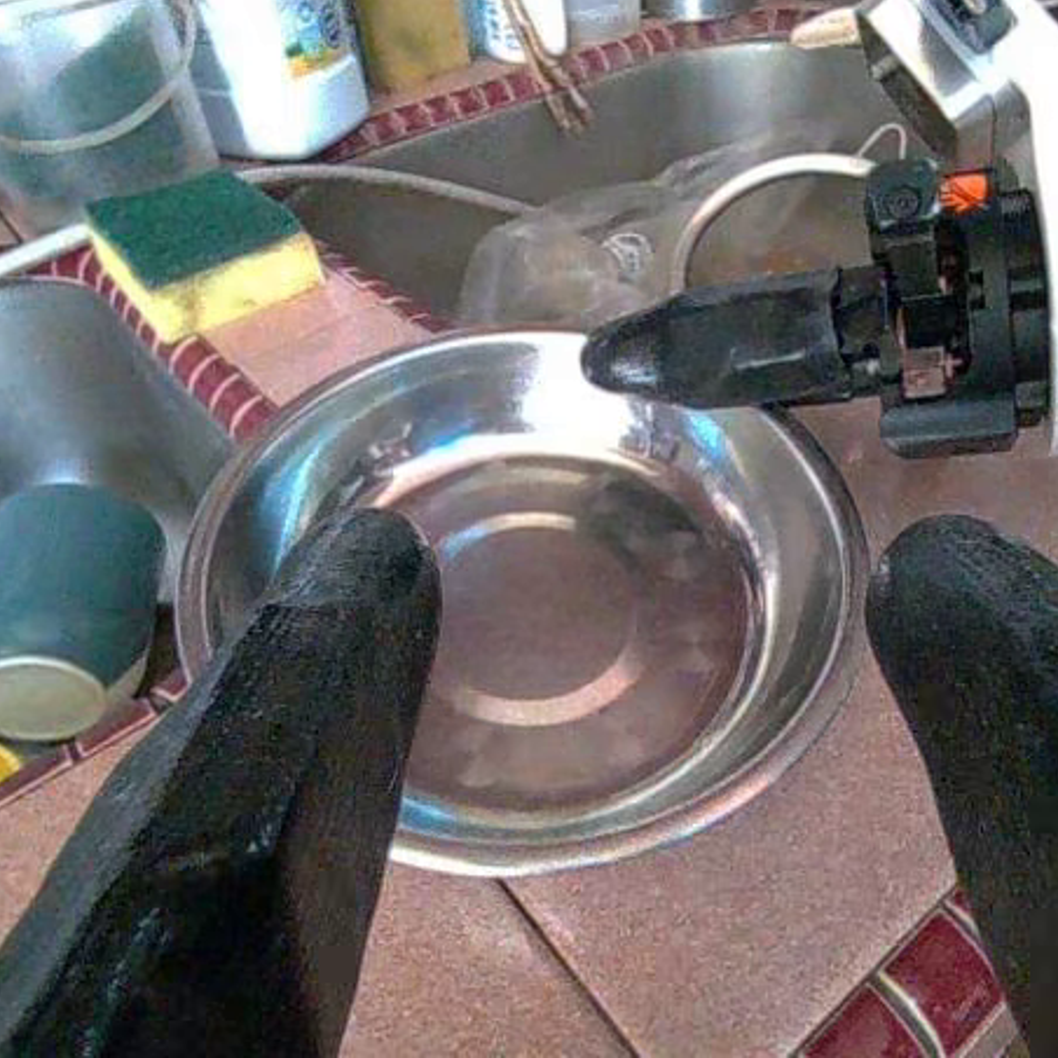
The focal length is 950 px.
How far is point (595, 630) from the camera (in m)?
0.228
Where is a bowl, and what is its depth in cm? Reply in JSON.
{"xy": [656, 565], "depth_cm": 23.8}
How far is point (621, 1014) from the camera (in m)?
0.163
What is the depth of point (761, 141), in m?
0.646
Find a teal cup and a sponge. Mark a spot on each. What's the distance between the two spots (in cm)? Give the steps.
Teal cup: at (52, 623), depth ≈ 38.6 cm
Sponge: at (202, 251), depth ≈ 36.3 cm
Gap in the image plane ≈ 16.3 cm
Depth gap = 38.6 - 36.3 = 2.3 cm
Distance = √(gap in the image plane² + depth gap²) = √(16.3² + 2.3²) = 16.5 cm
